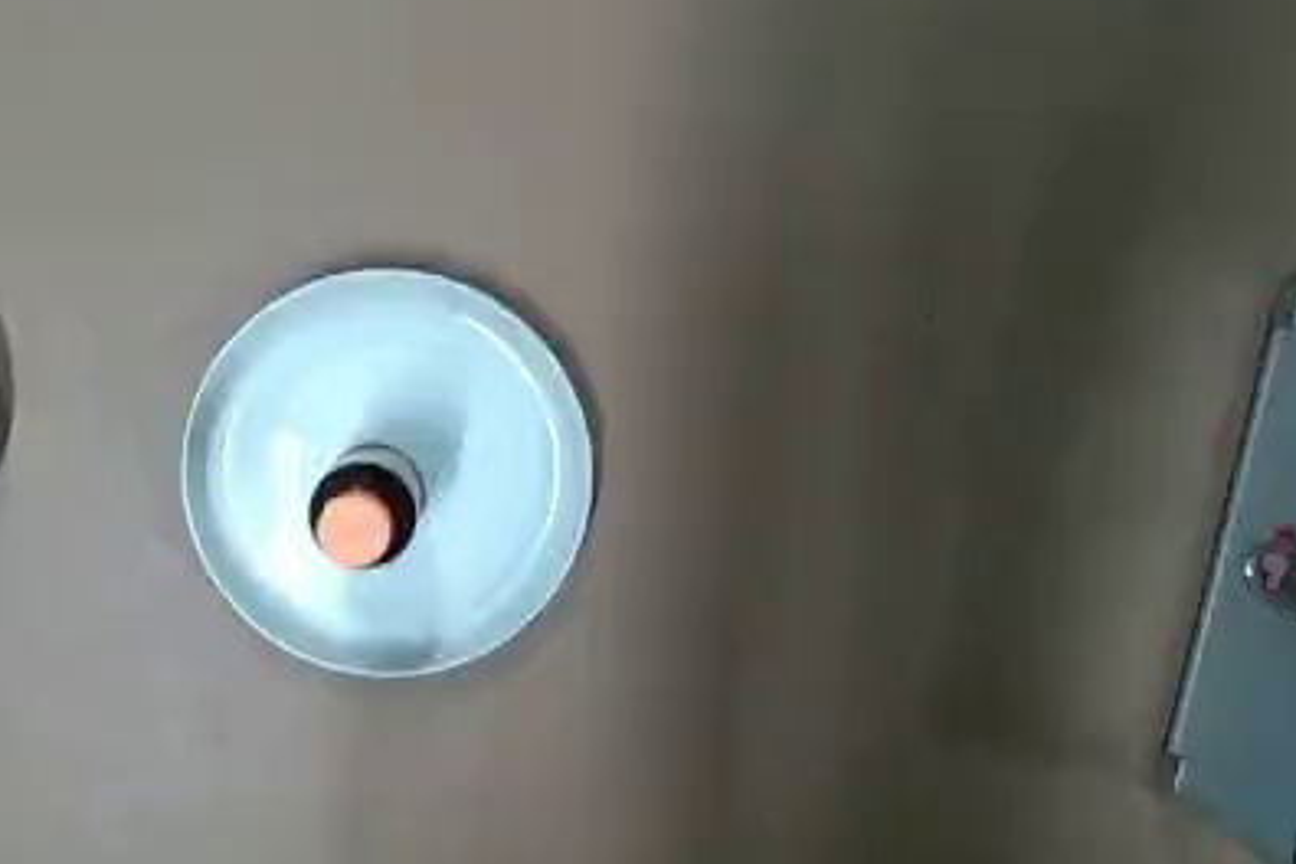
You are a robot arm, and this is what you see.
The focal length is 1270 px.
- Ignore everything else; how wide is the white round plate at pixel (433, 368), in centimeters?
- 18.3 centimeters
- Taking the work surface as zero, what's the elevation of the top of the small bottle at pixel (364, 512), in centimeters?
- 10.4 centimeters
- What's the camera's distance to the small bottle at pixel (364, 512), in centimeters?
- 48.8 centimeters
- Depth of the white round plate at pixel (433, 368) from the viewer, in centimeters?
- 57.5 centimeters
